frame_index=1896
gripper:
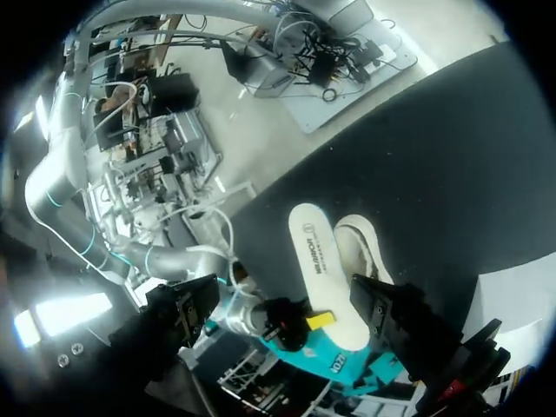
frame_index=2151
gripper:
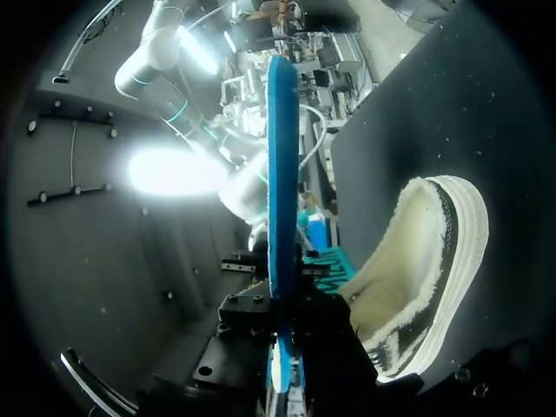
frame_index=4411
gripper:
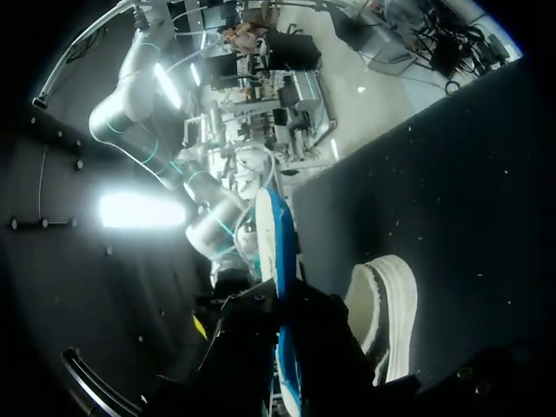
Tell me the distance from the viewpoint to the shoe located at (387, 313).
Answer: 146 mm.
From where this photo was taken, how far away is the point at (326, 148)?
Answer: 1944 mm.
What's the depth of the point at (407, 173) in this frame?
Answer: 145 mm.
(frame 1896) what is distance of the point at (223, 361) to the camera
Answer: 1324 mm.
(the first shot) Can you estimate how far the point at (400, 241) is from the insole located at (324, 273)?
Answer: 166 mm.
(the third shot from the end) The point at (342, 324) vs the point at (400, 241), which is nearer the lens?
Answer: The point at (342, 324).
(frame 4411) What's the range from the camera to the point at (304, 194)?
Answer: 533 mm.
